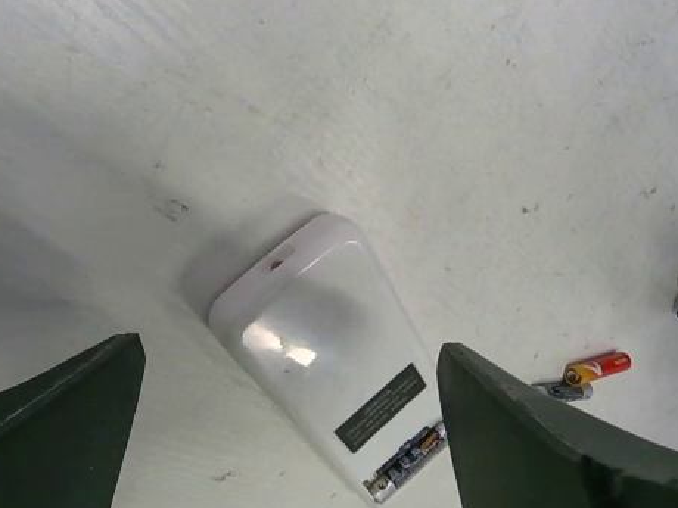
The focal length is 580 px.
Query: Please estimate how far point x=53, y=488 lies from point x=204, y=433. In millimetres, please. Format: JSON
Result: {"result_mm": 97}
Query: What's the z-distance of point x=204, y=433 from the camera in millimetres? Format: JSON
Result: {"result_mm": 191}
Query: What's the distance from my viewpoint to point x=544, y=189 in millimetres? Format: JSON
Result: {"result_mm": 235}
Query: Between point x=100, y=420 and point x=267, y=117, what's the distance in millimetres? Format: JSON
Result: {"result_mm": 90}
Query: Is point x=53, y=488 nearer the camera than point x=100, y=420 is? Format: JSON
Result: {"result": true}
